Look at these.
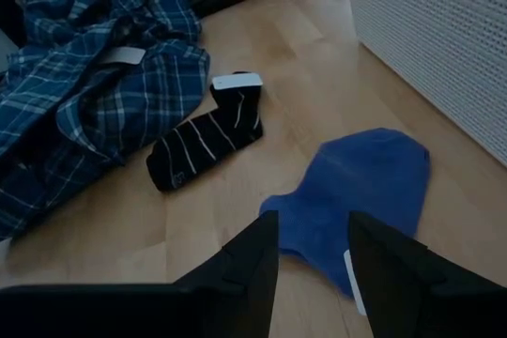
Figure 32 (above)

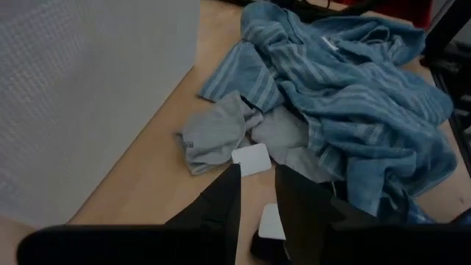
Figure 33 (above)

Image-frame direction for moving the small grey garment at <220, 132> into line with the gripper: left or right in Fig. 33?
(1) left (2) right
2

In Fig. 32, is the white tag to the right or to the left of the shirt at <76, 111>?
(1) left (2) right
2

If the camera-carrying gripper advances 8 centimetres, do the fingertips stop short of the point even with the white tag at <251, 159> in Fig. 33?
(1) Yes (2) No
1

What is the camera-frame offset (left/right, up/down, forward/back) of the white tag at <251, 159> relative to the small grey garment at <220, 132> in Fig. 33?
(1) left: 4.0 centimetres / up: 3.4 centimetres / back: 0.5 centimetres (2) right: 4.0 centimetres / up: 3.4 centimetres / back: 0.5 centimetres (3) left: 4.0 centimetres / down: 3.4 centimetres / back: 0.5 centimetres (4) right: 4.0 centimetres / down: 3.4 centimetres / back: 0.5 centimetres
4

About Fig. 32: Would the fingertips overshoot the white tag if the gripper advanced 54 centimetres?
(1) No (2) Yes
2

